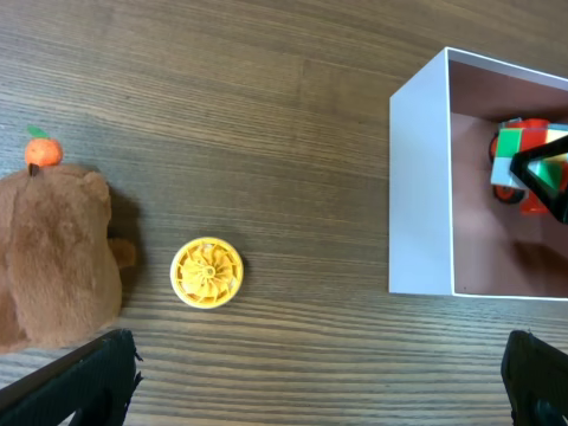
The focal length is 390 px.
If the box drawn around the brown plush toy at pixel 40,260 is expanded until it covers the yellow disc at pixel 206,265 too, which vertical edge of the box stays where it was, the left or right one? left
If the brown plush toy at pixel 40,260 and the yellow disc at pixel 206,265 traded places, would the yellow disc at pixel 206,265 then be on the right or left of the brown plush toy at pixel 40,260 in the photo? left
